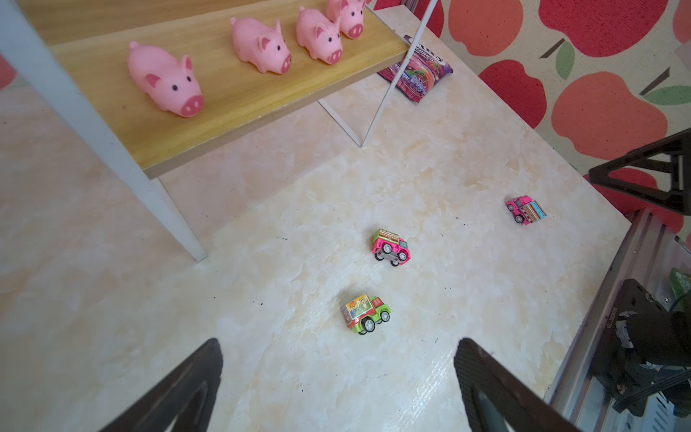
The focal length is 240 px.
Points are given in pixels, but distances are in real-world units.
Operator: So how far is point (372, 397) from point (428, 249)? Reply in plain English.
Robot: The distance separating point (372, 397) and point (428, 249) is roughly 192 millimeters.
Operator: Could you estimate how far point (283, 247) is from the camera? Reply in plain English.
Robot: The camera sees point (283, 247) at a depth of 313 millimeters.
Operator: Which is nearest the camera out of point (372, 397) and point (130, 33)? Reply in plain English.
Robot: The nearer to the camera, of point (372, 397) and point (130, 33), is point (130, 33).
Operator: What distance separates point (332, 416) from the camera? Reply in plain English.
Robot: In this image, the depth of point (332, 416) is roughly 252 millimeters.
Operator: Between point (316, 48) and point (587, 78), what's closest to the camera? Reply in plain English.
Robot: Of point (316, 48) and point (587, 78), the lower depth value goes to point (316, 48).
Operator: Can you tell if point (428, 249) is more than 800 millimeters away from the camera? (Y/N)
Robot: N
